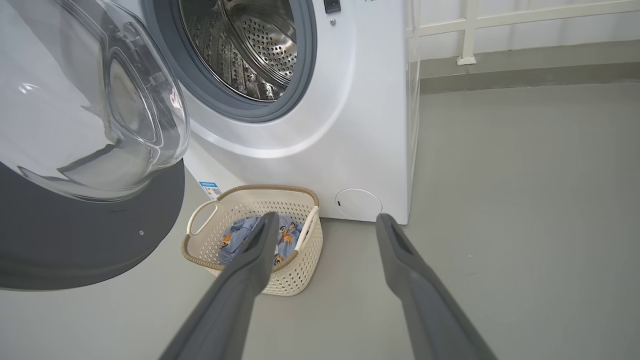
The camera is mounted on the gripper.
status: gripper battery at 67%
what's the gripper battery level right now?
the gripper battery is at 67%.
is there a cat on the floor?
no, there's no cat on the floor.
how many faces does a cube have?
six
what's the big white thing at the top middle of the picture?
a washing machine
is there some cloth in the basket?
yes, there is
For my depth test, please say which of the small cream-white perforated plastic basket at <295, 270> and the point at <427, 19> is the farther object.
point at <427, 19>
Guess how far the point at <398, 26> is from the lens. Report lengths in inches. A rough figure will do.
12
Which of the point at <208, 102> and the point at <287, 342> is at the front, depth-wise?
point at <287, 342>
